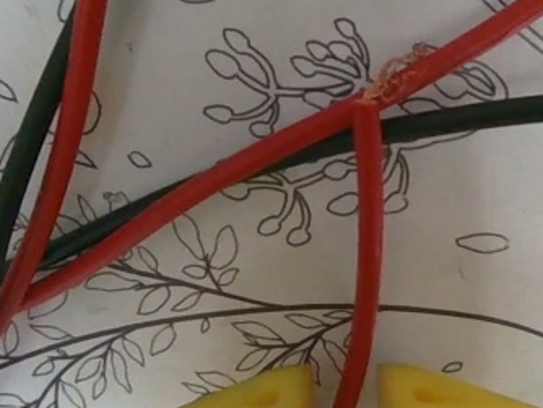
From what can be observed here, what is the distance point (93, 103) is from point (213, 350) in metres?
0.039

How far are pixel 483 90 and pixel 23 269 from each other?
0.066 meters

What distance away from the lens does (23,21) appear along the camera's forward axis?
0.084 meters

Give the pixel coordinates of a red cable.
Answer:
[364, 254]

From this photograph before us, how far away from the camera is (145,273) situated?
0.094 m

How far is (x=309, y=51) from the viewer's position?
7.9cm

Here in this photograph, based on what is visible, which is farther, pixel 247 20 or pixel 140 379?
pixel 140 379

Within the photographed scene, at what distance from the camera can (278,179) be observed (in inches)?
3.37

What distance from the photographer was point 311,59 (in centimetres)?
8.0

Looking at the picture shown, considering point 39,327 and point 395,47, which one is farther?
point 39,327

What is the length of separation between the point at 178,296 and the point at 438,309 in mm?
37

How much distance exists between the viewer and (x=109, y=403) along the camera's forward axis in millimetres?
103

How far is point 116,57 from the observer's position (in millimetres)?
84

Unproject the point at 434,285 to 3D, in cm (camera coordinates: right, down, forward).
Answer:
(2.3, 1.1, 8.7)

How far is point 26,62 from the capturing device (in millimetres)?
86

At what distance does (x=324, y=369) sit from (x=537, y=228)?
0.037 meters

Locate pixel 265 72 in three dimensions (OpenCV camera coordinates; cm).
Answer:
(-0.1, -1.7, 8.1)
